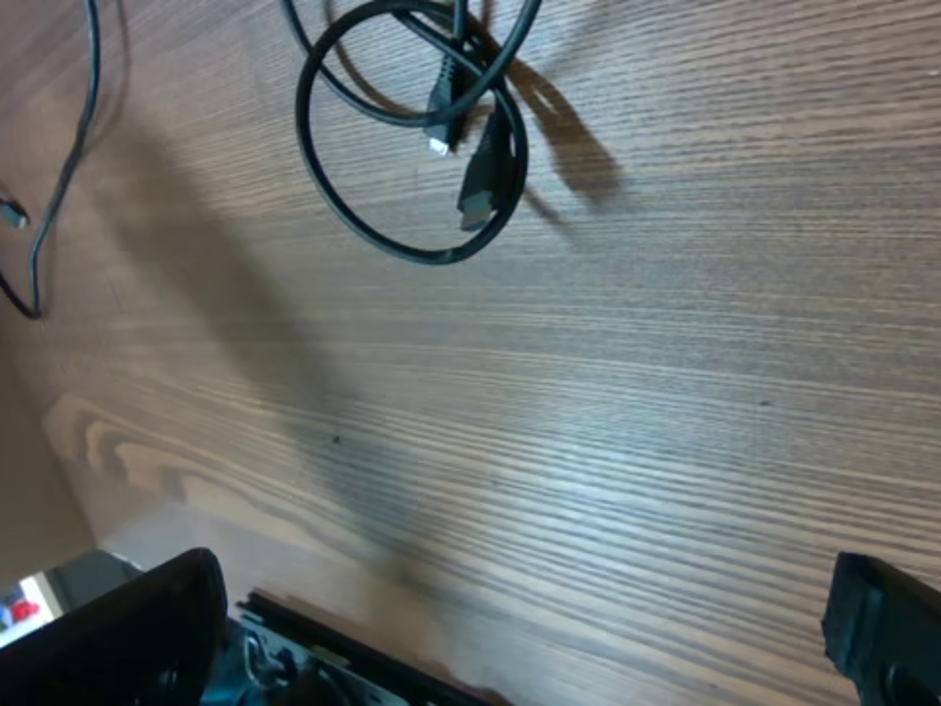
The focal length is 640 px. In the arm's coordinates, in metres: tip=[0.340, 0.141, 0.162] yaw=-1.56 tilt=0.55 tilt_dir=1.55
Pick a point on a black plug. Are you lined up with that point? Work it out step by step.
Black plug: pixel (489, 173)
Going straight down, the gripper lands at: (786, 286)
Gap right in the picture ≈ -0.104 m
Gap up in the picture ≈ 0.035 m
Picture right, in the arm's axes = (cos(yaw), sin(yaw)) = (cos(-1.56), sin(-1.56)) = (0.011, -1.000)
Picture up, in the arm's axes = (-sin(yaw), cos(yaw)) = (1.000, 0.011)
Move = gap right · picture right + gap up · picture up = -0.104 · (0.011, -1.000) + 0.035 · (1.000, 0.011) = (0.034, 0.104) m
New position = tip + move = (0.340, 0.141) + (0.034, 0.104) = (0.374, 0.245) m
Distance to move = √(0.034² + 0.104²) = 0.109 m
Lined up (within 0.02 m)? 0.109 ≥ 0.02, so no
